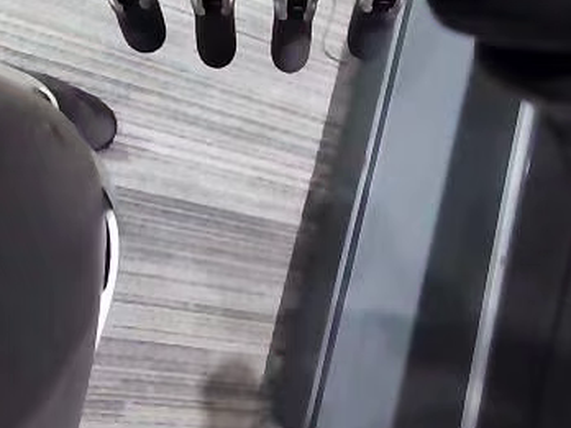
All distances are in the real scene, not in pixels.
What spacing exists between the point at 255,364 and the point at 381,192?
0.275 m

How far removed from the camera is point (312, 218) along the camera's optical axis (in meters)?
0.652

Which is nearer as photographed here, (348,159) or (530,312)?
(348,159)

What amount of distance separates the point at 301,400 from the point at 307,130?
0.319 m

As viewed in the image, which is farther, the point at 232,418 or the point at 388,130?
the point at 232,418

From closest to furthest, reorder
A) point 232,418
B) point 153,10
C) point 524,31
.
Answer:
point 524,31 → point 153,10 → point 232,418

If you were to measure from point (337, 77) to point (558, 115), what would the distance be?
23.45 inches

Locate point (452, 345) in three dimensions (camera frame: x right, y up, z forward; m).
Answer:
(0.191, -0.149, 0.593)

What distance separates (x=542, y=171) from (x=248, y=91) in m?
0.376

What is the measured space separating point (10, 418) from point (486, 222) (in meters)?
0.541

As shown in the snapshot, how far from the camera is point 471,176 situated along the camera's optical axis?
58.2 cm

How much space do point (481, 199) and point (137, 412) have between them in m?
0.469

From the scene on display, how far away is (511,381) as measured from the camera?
0.638 meters

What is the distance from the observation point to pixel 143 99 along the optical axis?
21.84 inches

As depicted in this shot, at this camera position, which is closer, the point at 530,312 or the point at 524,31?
the point at 524,31

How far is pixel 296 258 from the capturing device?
648 mm

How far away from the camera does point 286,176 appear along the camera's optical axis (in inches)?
24.86

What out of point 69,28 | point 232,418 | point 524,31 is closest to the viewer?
point 524,31

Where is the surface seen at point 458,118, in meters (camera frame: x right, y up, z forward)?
(0.197, 0.109, 0.568)

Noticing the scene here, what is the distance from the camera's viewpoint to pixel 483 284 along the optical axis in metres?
0.604

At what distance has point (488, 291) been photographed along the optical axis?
0.607m

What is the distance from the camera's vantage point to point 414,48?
0.537 m

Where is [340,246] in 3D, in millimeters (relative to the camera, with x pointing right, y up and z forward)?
(58, -34, 537)
